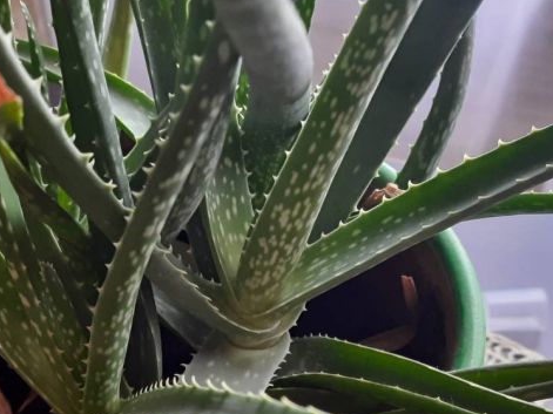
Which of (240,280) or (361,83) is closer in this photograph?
(361,83)

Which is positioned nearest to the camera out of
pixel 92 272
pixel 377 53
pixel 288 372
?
pixel 377 53

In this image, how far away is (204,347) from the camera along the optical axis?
367 millimetres

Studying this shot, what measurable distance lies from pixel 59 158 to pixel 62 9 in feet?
0.24

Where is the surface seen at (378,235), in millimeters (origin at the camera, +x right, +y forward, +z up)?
(43, 331, -12)

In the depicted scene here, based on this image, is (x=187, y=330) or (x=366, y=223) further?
(x=187, y=330)

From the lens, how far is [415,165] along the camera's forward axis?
1.31 feet

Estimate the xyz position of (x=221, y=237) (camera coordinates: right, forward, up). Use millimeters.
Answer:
(-25, 357, -14)

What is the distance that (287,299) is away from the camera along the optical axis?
1.14 ft

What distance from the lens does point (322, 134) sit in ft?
0.94

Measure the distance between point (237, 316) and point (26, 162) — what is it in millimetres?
126

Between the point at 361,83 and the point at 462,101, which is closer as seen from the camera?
the point at 361,83

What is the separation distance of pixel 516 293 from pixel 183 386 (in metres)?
0.64

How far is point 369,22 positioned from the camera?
0.26m

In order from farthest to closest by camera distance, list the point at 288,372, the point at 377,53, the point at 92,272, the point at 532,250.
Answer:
the point at 532,250 → the point at 288,372 → the point at 92,272 → the point at 377,53

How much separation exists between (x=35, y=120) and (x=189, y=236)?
0.58 ft

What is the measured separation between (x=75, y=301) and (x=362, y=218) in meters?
0.12

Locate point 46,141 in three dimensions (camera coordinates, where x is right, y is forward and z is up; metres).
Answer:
(-0.07, 0.22, 0.02)

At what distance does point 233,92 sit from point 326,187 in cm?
8

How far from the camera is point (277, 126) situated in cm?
33

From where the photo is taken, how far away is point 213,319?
35 cm

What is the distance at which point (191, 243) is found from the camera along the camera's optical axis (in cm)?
38

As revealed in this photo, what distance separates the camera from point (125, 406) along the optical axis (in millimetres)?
312
